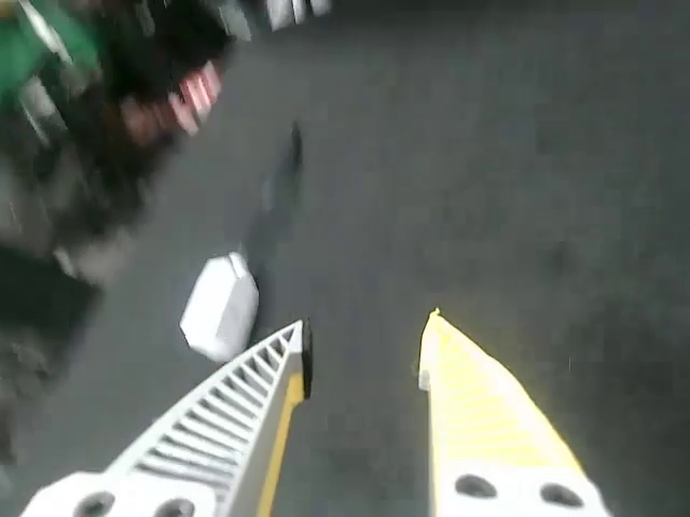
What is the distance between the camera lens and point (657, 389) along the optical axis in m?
0.17

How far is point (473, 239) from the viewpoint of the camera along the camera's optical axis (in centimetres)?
23.1

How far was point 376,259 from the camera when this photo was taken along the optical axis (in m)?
0.26

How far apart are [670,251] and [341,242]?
151 millimetres

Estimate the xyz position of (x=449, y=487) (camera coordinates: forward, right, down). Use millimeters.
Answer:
(73, 17, 35)

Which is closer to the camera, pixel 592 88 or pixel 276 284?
pixel 592 88

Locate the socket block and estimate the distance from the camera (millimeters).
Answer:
(218, 308), 259 millimeters

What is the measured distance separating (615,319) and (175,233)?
290 mm

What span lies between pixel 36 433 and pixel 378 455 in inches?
10.56

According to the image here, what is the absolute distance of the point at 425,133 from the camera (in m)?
0.28

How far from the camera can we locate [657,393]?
168 mm

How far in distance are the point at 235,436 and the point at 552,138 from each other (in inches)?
8.25

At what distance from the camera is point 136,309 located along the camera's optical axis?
347mm

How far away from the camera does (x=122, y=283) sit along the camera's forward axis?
0.37m

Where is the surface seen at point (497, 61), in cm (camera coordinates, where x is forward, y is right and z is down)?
(27.5, 9.2, -10.7)

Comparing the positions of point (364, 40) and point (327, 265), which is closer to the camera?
point (327, 265)

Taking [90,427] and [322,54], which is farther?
[322,54]

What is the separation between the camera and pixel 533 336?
19.7 cm
